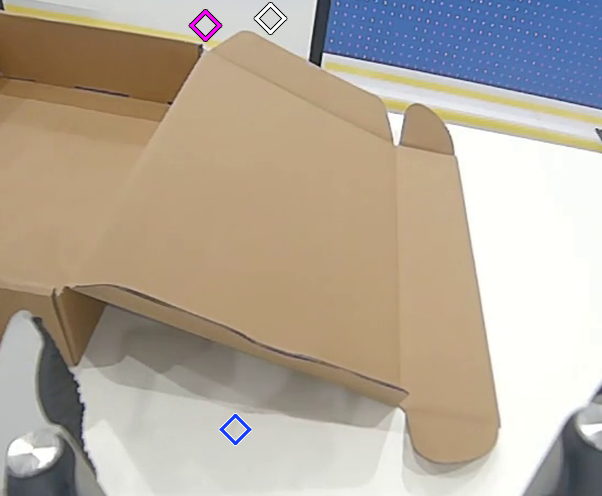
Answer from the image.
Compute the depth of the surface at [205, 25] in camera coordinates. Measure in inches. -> In this image, the depth of the surface at [205, 25] is roughly 93.7 inches.
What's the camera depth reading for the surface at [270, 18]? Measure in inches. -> Looking through the camera, the surface at [270, 18] is about 91.4 inches away.
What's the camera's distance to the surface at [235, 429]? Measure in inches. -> The surface at [235, 429] appears at a camera distance of 11.6 inches.
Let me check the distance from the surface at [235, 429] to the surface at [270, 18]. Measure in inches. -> The straight-line distance between the surface at [235, 429] and the surface at [270, 18] is 90.6 inches.
